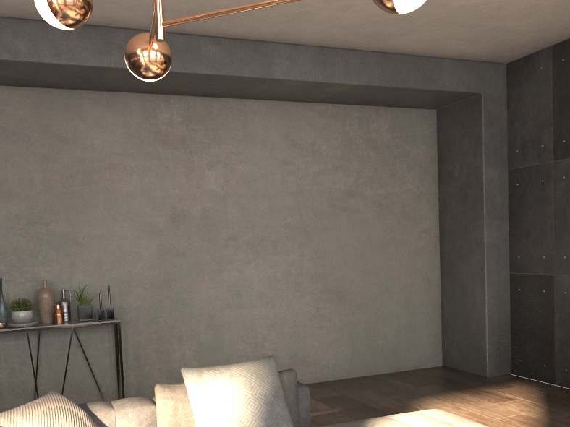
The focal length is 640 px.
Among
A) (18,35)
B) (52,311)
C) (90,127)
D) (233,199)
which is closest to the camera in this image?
(18,35)

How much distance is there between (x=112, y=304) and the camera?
18.2ft

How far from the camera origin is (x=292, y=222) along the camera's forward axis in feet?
20.4

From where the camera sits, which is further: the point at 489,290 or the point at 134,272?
the point at 489,290

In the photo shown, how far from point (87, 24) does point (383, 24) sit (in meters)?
2.21

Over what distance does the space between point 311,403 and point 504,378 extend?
6.65ft

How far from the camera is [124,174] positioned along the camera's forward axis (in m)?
5.67

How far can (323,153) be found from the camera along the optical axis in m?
6.39

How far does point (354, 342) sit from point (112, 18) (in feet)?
12.1

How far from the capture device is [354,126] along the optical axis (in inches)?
257

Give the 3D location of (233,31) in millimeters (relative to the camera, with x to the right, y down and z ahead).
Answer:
(-398, -1400, 5170)

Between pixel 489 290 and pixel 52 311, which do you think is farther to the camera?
pixel 489 290

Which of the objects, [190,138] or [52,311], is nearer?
[52,311]

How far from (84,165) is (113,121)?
46 centimetres

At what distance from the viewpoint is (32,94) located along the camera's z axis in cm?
544

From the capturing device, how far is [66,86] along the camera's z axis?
5451mm

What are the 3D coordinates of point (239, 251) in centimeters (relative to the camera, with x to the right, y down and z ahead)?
(-43, 36, 601)

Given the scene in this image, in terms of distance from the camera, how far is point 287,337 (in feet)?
20.1

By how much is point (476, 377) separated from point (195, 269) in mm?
2944

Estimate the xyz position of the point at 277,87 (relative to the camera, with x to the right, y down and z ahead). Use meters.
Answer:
(-0.06, -1.09, 5.71)

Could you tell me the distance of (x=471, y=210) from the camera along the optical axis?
6347 mm

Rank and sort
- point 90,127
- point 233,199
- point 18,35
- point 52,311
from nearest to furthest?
point 18,35 < point 52,311 < point 90,127 < point 233,199

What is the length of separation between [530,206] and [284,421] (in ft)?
12.6
